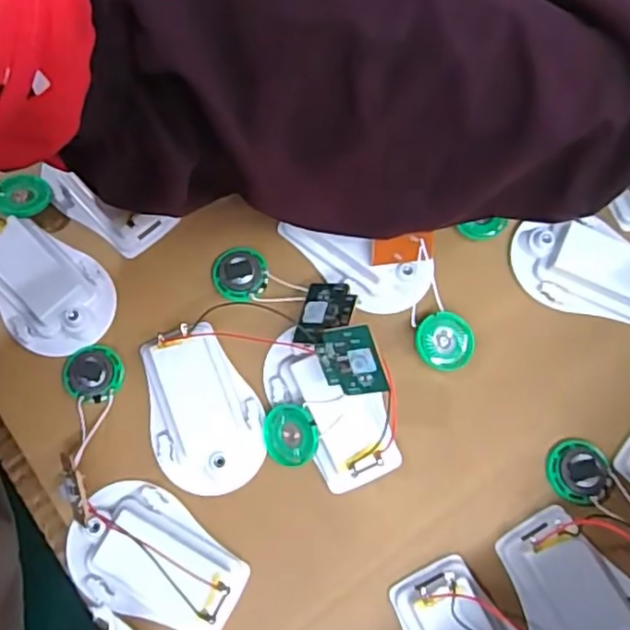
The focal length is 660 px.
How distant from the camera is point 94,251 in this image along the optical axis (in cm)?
34.0

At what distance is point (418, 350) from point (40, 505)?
201 mm

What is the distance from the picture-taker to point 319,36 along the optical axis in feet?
0.69

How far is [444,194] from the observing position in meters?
0.28

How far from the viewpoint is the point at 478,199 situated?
28.5 centimetres

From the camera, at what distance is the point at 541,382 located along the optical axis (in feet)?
1.07

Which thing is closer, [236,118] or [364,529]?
[236,118]

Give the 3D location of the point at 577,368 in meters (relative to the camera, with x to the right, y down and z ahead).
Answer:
(0.128, 0.026, 0.328)

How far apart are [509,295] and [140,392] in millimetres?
191

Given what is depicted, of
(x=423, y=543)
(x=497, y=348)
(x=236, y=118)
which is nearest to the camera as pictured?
(x=236, y=118)

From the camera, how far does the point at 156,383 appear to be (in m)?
0.31

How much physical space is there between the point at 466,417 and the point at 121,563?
171 millimetres

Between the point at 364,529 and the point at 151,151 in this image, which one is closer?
the point at 151,151

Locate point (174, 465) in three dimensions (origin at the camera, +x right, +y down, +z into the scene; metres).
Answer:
(-0.066, 0.070, 0.304)

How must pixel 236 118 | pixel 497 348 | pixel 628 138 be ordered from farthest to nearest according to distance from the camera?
pixel 497 348
pixel 628 138
pixel 236 118

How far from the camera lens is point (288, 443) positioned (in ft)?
0.99

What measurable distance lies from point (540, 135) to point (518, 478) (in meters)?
0.16

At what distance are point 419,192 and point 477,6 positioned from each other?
0.249 ft

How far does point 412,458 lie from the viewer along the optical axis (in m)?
0.31

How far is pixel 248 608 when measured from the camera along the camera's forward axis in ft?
0.95

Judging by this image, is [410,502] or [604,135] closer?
[604,135]

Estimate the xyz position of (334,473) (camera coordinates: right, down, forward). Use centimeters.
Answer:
(0.9, 7.2, 30.1)

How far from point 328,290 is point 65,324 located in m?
0.13
